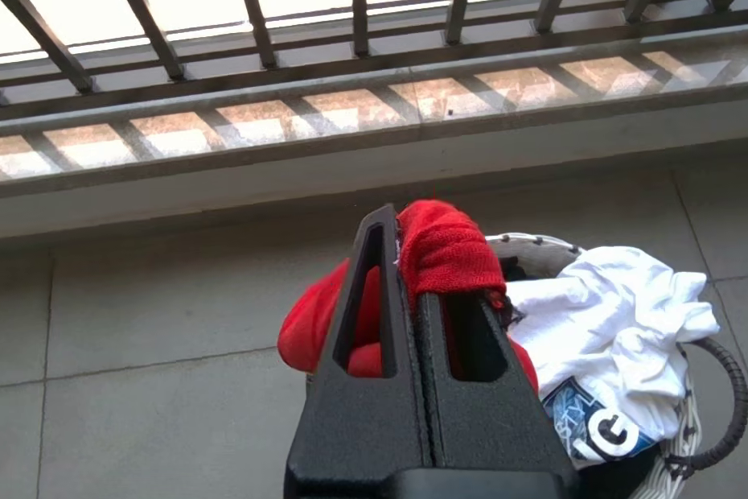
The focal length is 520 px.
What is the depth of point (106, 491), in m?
0.85
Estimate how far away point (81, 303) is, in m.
0.95
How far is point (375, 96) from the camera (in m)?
0.75
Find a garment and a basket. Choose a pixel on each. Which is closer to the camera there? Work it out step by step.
Garment: at (611, 313), depth: about 54.9 cm
Basket: at (544, 253), depth: about 60.4 cm
Comparison: 54.9 < 60.4
Closer to the camera: garment
